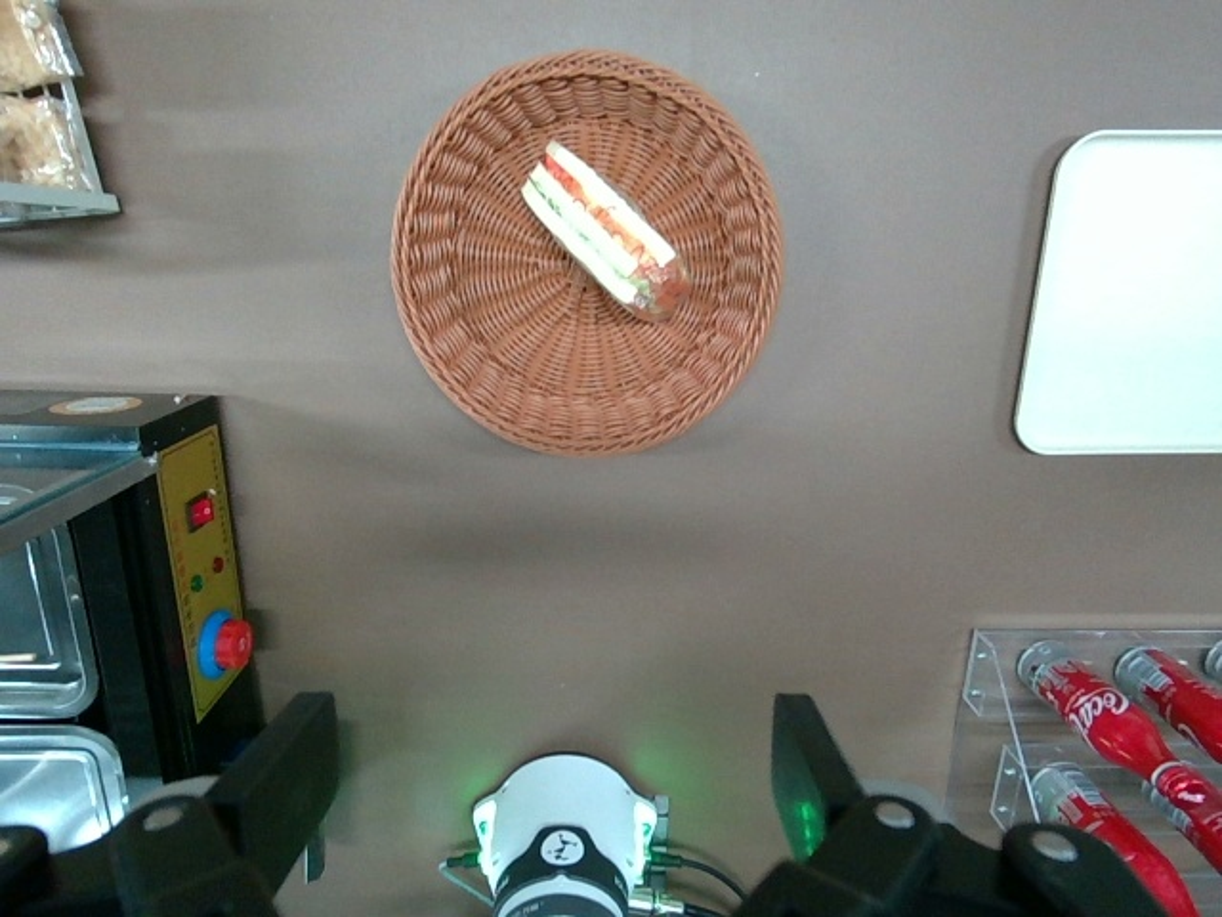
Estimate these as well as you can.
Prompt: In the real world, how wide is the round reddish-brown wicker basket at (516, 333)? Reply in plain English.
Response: Close to 29.1 cm.

